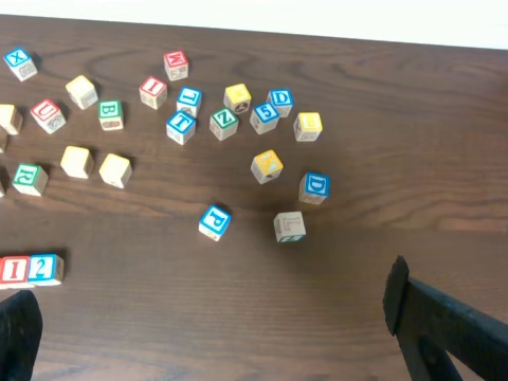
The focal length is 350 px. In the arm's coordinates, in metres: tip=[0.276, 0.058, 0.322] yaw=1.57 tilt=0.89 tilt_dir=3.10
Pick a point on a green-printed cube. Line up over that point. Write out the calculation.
Green-printed cube: pixel (31, 179)
Going straight down, the gripper lands at: (192, 349)
Error right in the image ≈ -0.208 m
Error up in the image ≈ 0.192 m
Image right, in the arm's axes = (cos(yaw), sin(yaw)) = (cos(1.57), sin(1.57)) = (0.001, 1.000)
Image up, in the arm's axes = (-sin(yaw), cos(yaw)) = (-1.000, 0.001)
Move = error right × image right + error up × image up = -0.208 × (0.001, 1.000) + 0.192 × (-1.000, 0.001) = (-0.192, -0.208) m
New position = tip + move = (0.276, 0.058) + (-0.192, -0.208) = (0.084, -0.150) m
Length of the move = √((-0.192)² + (-0.208)²) = 0.283 m
Lined up to begin with (within 0.02 m)? 0.283 ≥ 0.02, so no
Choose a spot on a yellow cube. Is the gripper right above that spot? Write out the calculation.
Yellow cube: pixel (77, 162)
Going straight down, the gripper lands at: (192, 349)
Error right in the image ≈ -0.154 m
Error up in the image ≈ 0.218 m
Image right, in the arm's axes = (cos(yaw), sin(yaw)) = (cos(1.57), sin(1.57)) = (0.001, 1.000)
Image up, in the arm's axes = (-sin(yaw), cos(yaw)) = (-1.000, 0.001)
Move = error right × image right + error up × image up = -0.154 × (0.001, 1.000) + 0.218 × (-1.000, 0.001) = (-0.218, -0.154) m
New position = tip + move = (0.276, 0.058) + (-0.218, -0.154) = (0.058, -0.096) m
Length of the move = √((-0.218)² + (-0.154)²) = 0.267 m
Lined up (within 0.02 m)? 0.267 ≥ 0.02, so no
